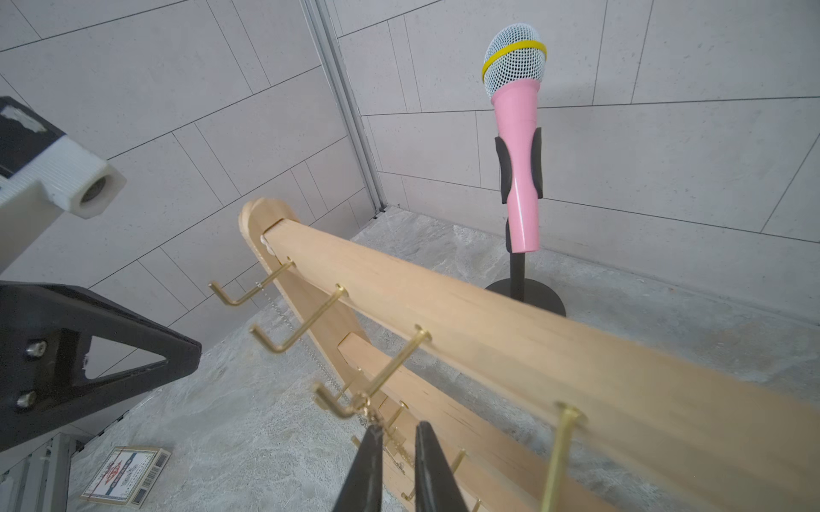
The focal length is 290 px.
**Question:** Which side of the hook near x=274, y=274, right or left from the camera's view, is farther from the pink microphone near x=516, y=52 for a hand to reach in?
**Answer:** left

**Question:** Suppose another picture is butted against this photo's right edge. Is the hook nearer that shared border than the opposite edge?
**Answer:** no

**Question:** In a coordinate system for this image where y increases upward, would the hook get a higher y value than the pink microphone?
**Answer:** no

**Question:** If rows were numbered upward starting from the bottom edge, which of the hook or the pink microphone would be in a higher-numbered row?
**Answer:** the pink microphone

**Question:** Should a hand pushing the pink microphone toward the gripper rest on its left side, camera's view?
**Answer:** no

